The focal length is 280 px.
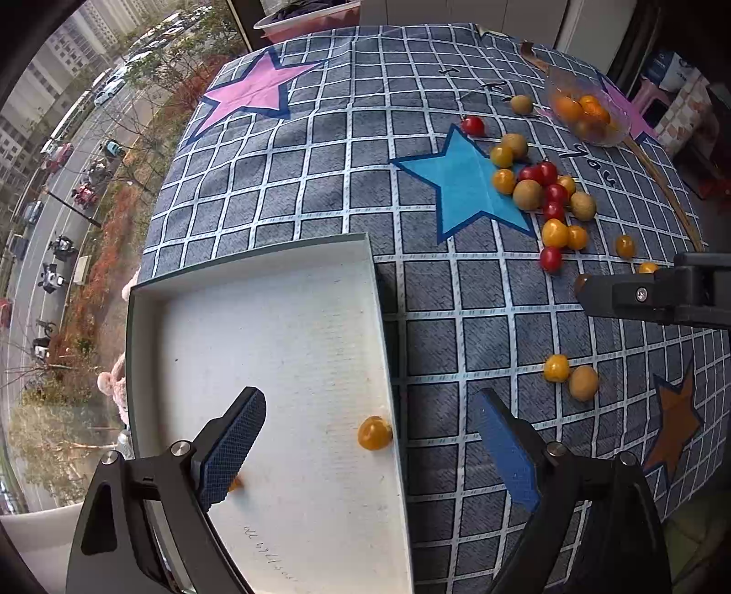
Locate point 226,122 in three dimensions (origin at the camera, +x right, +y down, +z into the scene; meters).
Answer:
(-0.180, -0.240, 0.263)

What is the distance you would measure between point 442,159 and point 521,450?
0.239m

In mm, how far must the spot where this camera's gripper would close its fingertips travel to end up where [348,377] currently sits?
58

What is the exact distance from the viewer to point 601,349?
17.3 centimetres

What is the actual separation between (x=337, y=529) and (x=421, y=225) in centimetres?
24.0

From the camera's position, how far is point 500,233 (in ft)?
0.665

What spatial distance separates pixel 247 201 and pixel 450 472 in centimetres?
28.2

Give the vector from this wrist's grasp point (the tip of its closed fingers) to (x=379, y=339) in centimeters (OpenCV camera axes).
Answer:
(0.7, -1.6, 6.0)

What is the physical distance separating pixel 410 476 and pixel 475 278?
149 millimetres

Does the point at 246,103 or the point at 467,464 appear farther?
the point at 246,103

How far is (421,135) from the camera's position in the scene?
9.09 inches

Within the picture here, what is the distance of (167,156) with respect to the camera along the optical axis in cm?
139.2

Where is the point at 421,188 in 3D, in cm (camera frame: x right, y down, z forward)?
(4.4, -10.4, 21.8)

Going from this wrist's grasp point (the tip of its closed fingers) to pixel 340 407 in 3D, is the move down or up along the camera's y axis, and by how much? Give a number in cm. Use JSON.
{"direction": "down", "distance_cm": 2.9}

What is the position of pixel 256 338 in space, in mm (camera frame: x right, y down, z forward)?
(-83, 20, 197)

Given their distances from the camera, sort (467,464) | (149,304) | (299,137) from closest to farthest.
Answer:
(467,464)
(149,304)
(299,137)

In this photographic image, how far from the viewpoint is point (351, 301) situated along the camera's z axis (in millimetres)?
199

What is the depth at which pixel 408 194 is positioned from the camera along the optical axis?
0.217 m

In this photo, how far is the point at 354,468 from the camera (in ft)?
0.561

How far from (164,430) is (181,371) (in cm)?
6.0

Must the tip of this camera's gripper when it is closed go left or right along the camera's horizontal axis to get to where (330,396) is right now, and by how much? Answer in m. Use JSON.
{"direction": "left", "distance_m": 0.026}

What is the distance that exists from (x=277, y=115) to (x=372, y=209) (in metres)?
0.188

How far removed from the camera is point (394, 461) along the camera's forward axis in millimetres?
171

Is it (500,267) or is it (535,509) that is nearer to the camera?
(535,509)

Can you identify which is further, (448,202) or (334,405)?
(448,202)

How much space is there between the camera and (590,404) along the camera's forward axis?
6.49 inches

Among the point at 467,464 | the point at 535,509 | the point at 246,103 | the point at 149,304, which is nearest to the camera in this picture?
the point at 535,509
